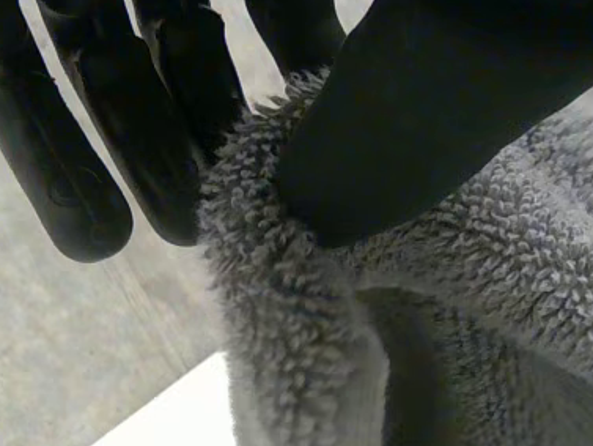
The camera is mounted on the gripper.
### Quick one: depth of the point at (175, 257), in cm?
73.9cm.

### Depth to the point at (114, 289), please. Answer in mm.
697mm.

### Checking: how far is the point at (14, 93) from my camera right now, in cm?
11.5cm.

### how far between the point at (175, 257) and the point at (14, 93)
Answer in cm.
63.4cm.

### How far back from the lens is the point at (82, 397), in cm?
66.9cm.

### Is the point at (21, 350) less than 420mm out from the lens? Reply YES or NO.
NO.

